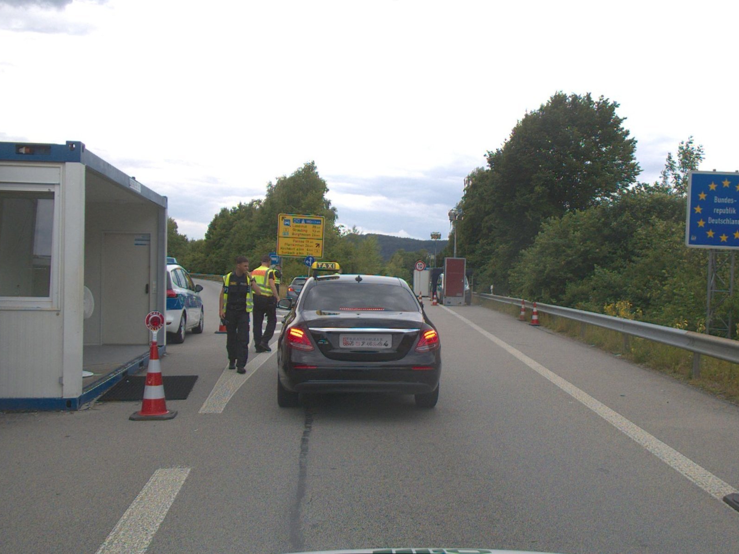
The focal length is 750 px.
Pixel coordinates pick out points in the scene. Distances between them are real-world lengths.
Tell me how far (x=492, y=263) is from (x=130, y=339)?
45639 millimetres

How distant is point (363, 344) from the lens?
7.75m

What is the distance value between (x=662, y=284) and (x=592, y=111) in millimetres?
26942

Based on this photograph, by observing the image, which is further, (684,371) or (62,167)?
(684,371)

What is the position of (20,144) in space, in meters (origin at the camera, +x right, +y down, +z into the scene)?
(-3.74, -1.35, 8.11)

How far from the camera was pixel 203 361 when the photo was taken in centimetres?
1284

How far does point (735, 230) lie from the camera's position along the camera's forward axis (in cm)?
1498

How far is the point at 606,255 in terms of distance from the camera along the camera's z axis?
84.0 feet

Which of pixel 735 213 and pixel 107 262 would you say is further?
pixel 735 213

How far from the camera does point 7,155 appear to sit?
8.08 meters

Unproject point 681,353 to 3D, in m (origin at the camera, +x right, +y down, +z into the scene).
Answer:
(5.52, 1.28, 13.02)

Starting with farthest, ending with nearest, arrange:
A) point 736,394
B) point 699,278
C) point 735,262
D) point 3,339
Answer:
point 735,262 → point 699,278 → point 736,394 → point 3,339

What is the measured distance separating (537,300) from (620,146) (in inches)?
775

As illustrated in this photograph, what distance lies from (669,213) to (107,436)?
23.2 m

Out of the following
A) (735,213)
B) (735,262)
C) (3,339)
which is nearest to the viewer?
(3,339)

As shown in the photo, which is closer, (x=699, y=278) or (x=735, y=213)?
(x=735, y=213)

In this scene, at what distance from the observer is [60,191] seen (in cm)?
820

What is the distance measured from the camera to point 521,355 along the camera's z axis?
1474cm

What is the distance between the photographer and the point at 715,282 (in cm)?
2045

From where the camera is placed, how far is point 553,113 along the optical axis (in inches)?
1692

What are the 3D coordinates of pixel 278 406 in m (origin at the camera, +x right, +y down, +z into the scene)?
(-1.03, 1.40, 8.54)

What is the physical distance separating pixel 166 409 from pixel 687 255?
17.5 m

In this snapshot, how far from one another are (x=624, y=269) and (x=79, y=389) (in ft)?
66.9
